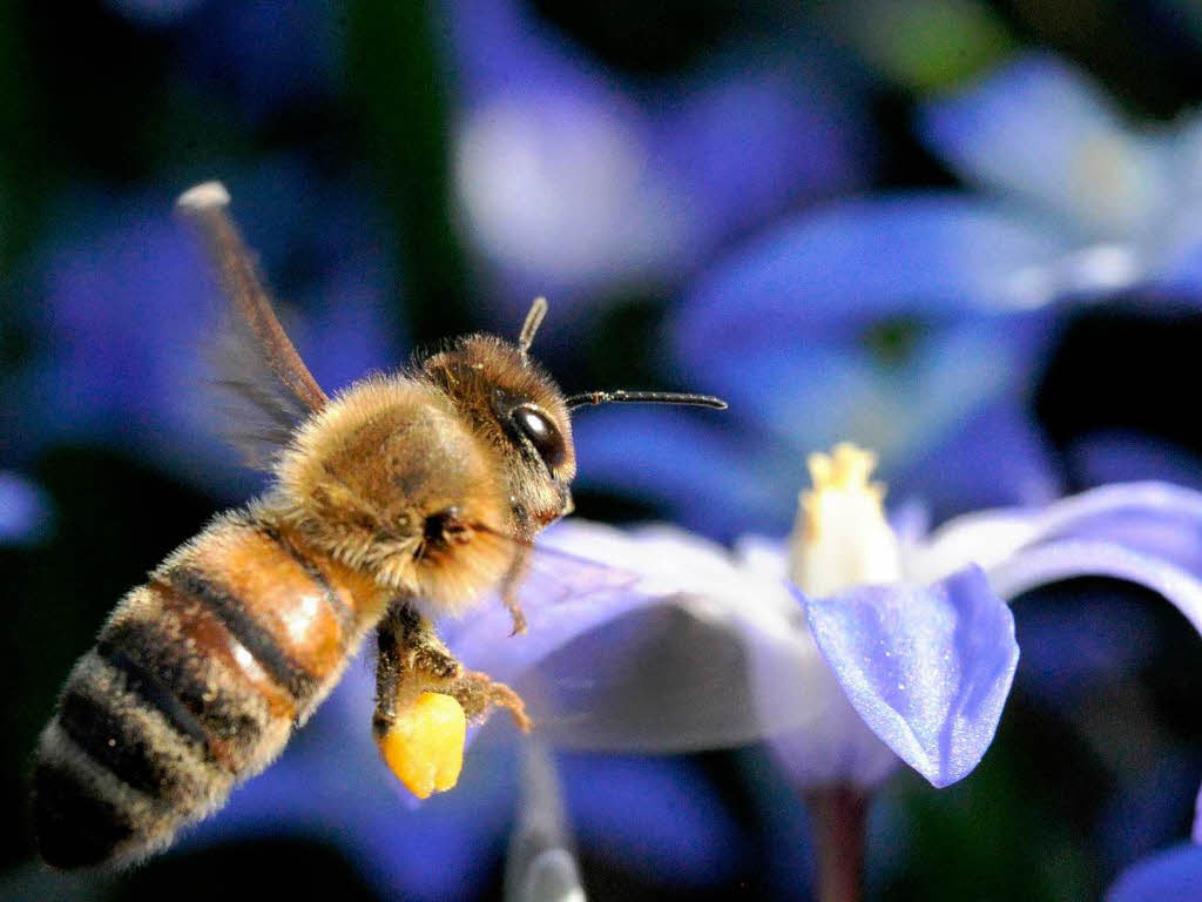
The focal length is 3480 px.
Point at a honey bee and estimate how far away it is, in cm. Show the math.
Location: (308, 571)
Edges: (44, 855), (544, 302)
Span in the image = √((544 − 44)² + (855 − 302)²) = 746 px
Actual span ≈ 1.4 cm
Distance = focal length × actual span / span in the image = 3480 × 1.4 / 746 = 6.5 cm
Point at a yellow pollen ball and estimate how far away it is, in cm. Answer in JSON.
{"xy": [427, 745], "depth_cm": 6.7}
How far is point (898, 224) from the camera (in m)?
0.09
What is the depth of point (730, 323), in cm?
8.6
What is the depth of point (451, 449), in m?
0.07
